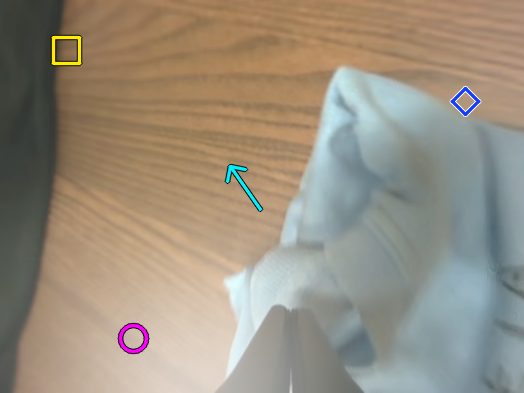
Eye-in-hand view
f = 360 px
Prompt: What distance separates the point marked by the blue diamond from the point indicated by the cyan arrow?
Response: approx. 11.7 centimeters

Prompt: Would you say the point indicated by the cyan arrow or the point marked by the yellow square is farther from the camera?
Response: the point marked by the yellow square

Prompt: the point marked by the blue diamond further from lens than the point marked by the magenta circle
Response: nope

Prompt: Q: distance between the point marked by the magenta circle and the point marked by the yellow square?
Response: approx. 20.1 centimeters

